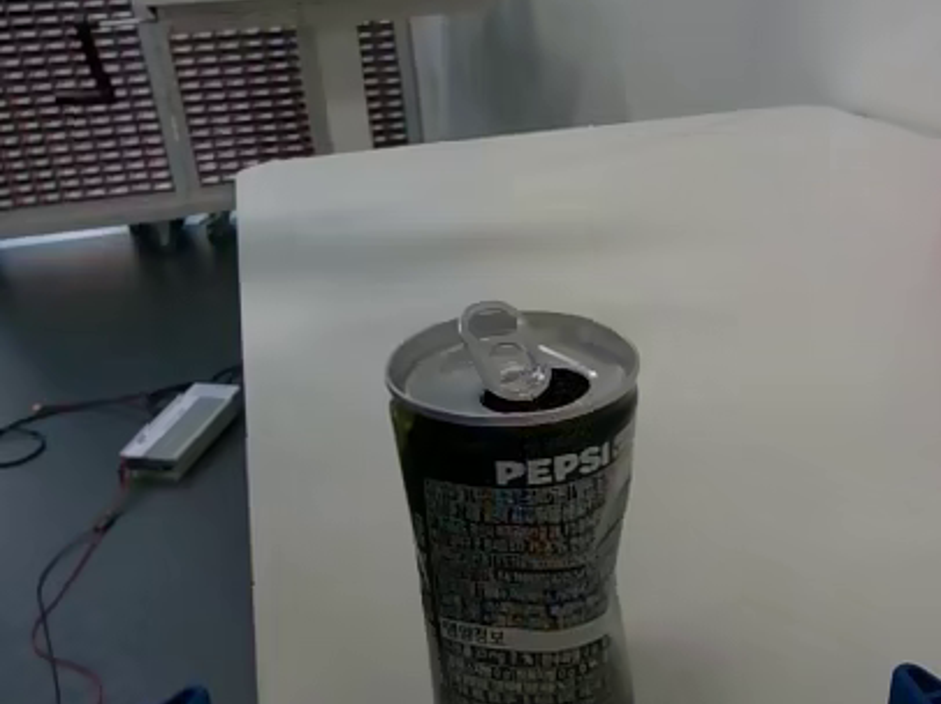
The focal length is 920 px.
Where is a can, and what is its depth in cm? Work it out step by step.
Pixel: (513, 550)
Edge pixels: (415, 544), (617, 546)
Apparent size = sqrt((617 - 415)**2 + (546 - 544)**2) = 202 px
True size ~ 4.2 cm
Distance = focal length * true size / apparent size = 920 * 4.2 / 202 = 19.1 cm
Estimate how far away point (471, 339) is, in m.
0.192
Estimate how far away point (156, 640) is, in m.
1.519
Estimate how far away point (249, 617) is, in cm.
156.3
